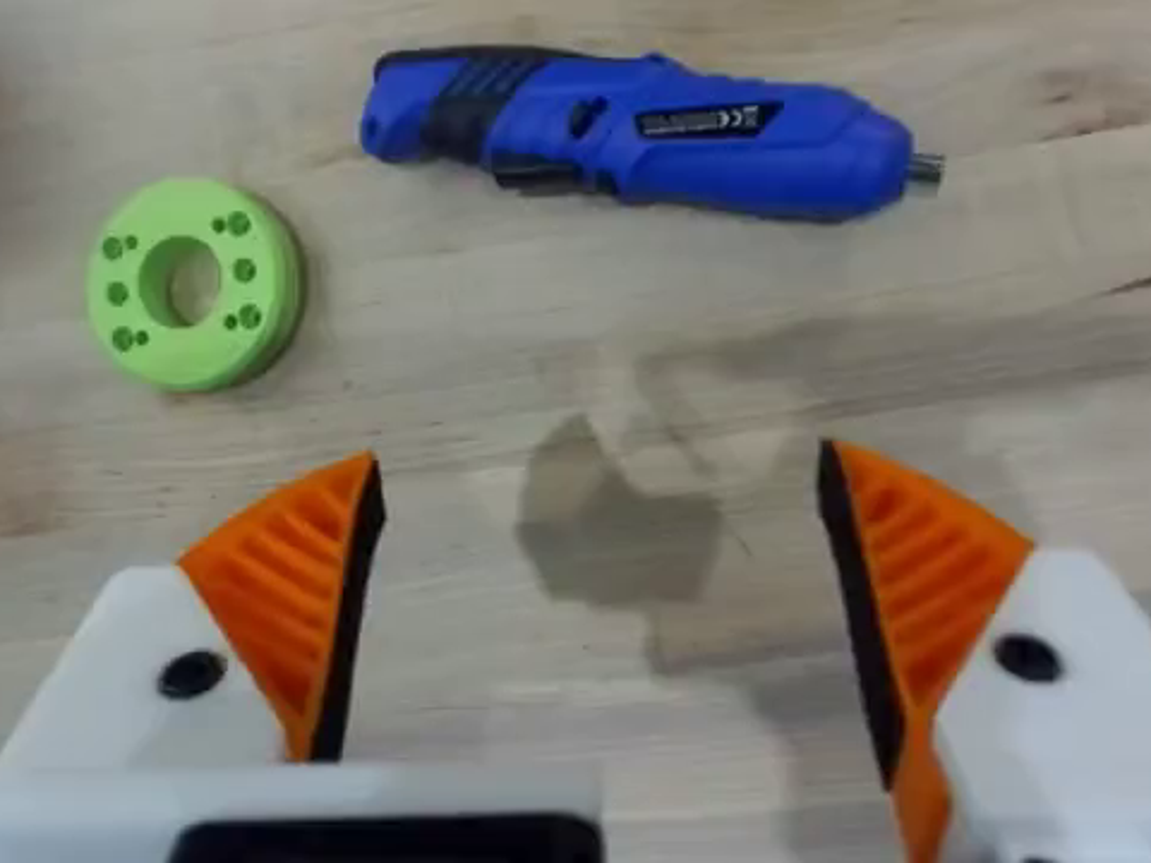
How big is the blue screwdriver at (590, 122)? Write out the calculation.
Actual size ≈ 21.7 cm
Opposite edges: (368, 100), (940, 159)
Apparent size = √((940 - 368)² + (159 - 100)²) = 575 px
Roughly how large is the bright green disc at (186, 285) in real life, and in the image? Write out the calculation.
Actual size ≈ 8.9 cm
Opposite edges: (89, 285), (300, 285)
Apparent size = 300 - 89 = 211 px
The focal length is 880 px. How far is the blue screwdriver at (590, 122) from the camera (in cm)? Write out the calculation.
Distance from the camera = focal length × actual size / apparent size = 880 × 21.7 / 575 = 33.2 cm
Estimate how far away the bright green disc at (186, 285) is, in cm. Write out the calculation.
Distance from the camera = focal length × actual size / apparent size = 880 × 8.9 / 211 = 37.1 cm
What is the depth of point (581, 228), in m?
0.354
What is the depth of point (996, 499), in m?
0.330
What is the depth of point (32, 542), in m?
0.388
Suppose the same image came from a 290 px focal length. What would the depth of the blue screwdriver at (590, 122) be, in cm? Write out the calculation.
Distance from the camera = focal length × actual size / apparent size = 290 × 21.7 / 575 = 10.9 cm
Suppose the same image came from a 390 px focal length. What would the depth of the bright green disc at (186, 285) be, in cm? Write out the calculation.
Distance from the camera = focal length × actual size / apparent size = 390 × 8.9 / 211 = 16.5 cm
